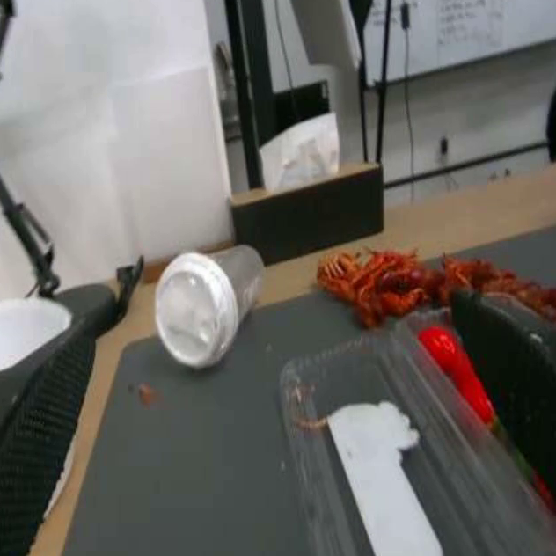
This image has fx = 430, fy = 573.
Question: How much is the width of the white lid at pixel (197,318), in cm? Roughly is fine.
Answer: roughly 8 centimeters

